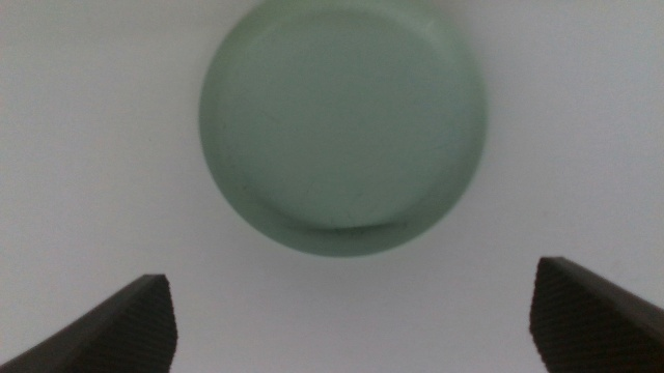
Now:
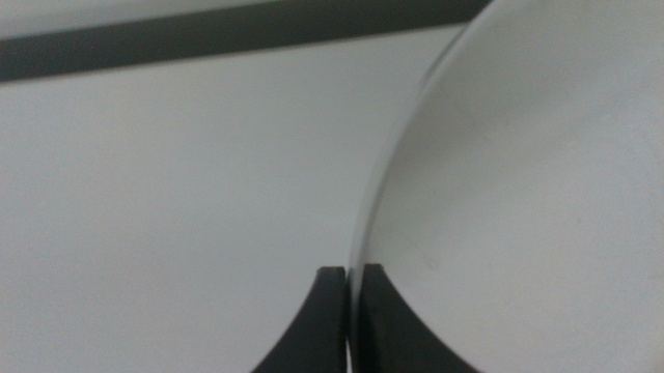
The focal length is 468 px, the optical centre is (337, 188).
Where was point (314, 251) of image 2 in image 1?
out of view
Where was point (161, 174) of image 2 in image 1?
out of view
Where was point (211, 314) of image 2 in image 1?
out of view
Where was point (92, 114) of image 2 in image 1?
out of view
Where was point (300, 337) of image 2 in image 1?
on the gripper
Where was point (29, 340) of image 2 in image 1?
out of view
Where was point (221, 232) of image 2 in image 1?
out of view
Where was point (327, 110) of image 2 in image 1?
out of view
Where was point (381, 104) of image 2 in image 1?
out of view
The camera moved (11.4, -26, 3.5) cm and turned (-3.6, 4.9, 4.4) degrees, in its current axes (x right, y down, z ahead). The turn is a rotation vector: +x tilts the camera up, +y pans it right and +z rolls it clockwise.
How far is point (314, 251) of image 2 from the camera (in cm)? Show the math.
In image 1: out of view, so can't triangulate
Depth by eye: about 29.1 cm
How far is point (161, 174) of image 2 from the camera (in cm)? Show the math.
In image 1: out of view, so can't triangulate
Depth by eye: about 29.1 cm
